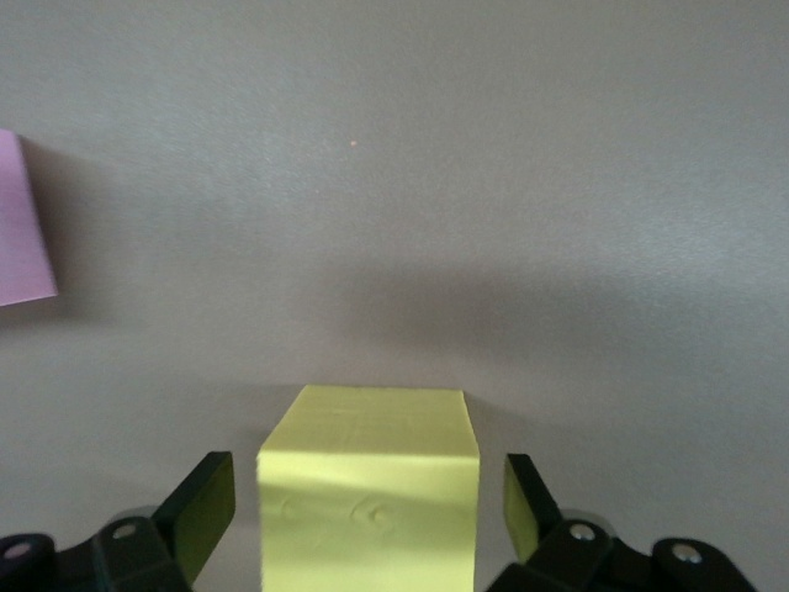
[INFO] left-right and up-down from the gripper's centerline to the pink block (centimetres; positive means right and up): (-13, 7)
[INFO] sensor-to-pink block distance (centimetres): 17
